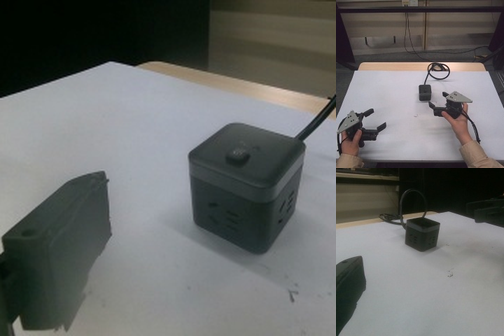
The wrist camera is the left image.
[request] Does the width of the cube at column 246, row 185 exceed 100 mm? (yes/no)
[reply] no
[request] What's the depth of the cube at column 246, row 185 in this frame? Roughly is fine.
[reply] 17 cm
